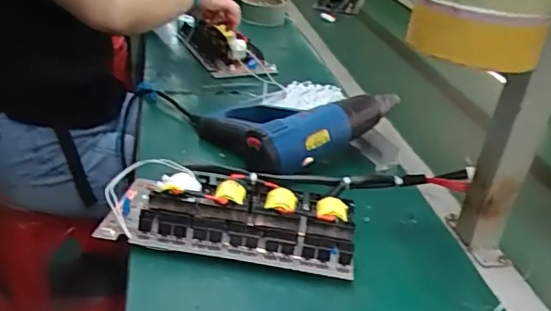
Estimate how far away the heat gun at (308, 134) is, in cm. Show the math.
Edges: (191, 121), (399, 99)
Real span ≈ 32.2 cm
Span in pixels = sqrt((399 - 191)^2 + (121 - 99)^2) = 209 px
Focal length ≈ 530 px
Distance = focal length * real span / span in pixels = 530 * 32.2 / 209 = 81.7 cm
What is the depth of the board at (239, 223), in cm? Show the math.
Edges: (130, 204), (353, 240)
Real span ≈ 26.4 cm
Span in pixels = sqrt((353 - 130)^2 + (240 - 204)^2) = 226 px
Distance = focal length * real span / span in pixels = 530 * 26.4 / 226 = 61.9 cm
